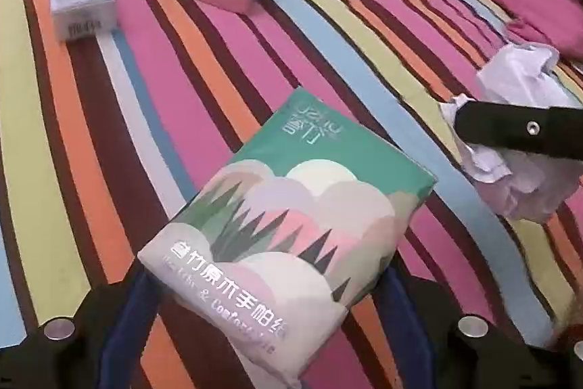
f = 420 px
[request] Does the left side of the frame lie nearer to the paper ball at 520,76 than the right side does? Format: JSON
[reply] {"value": "no"}
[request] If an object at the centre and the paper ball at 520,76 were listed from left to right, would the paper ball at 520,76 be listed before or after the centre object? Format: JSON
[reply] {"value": "after"}
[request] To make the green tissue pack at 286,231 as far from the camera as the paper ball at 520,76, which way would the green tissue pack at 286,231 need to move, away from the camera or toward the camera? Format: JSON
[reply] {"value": "away from the camera"}
